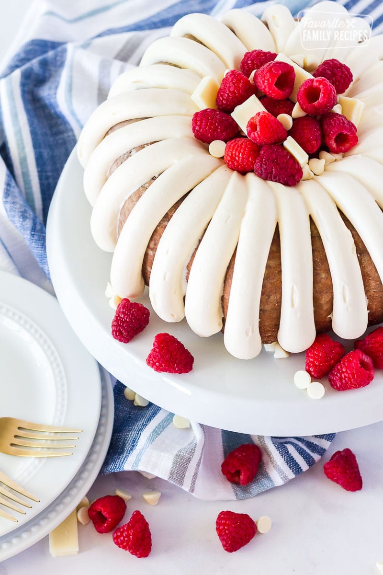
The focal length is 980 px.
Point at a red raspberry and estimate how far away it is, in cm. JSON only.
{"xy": [213, 126], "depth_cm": 50.5}
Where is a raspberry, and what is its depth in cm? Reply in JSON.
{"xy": [278, 166], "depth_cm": 49.2}
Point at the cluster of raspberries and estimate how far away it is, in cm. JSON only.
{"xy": [267, 123], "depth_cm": 49.3}
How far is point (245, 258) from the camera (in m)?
0.48
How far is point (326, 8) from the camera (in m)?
0.56
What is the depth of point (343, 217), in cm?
49.7
